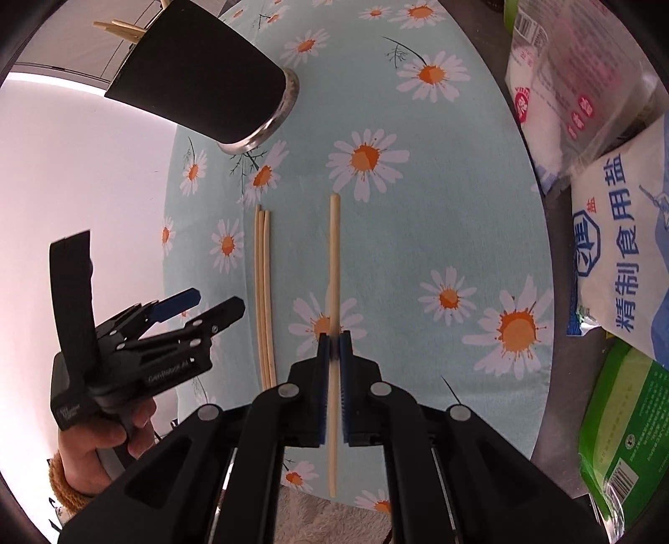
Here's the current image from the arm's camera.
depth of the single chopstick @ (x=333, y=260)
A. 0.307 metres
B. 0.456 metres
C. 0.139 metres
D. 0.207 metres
C. 0.139 metres

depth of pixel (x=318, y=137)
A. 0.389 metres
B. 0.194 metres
B. 0.194 metres

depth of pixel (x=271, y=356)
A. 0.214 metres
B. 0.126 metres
A. 0.214 metres

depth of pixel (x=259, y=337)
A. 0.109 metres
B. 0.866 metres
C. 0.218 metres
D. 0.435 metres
C. 0.218 metres

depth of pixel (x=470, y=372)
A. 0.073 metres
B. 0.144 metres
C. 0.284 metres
B. 0.144 metres

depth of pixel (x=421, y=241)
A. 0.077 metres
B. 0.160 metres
B. 0.160 metres

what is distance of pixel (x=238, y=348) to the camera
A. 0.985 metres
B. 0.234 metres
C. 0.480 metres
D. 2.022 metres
B. 0.234 metres

